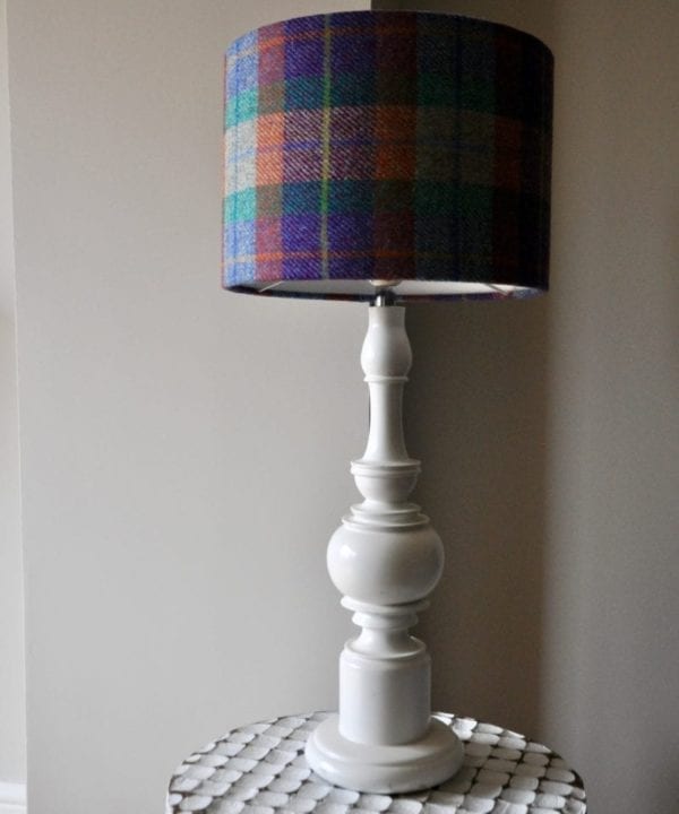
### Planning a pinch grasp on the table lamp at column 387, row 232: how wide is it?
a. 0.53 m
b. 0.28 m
b. 0.28 m

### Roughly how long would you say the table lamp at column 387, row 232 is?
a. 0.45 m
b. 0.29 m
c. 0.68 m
c. 0.68 m

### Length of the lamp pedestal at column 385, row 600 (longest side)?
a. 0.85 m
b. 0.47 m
b. 0.47 m

